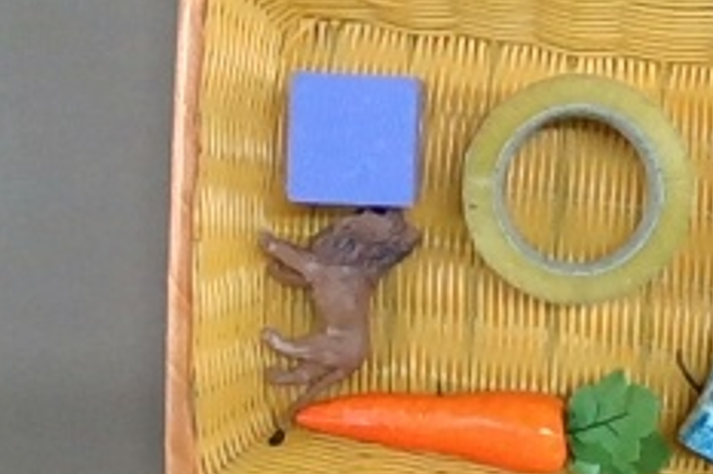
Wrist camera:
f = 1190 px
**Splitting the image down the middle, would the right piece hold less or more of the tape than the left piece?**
More

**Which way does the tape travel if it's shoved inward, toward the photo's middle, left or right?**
Left

